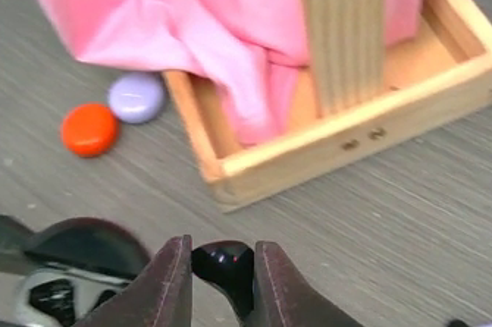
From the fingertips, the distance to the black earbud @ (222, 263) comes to 0.5 in.
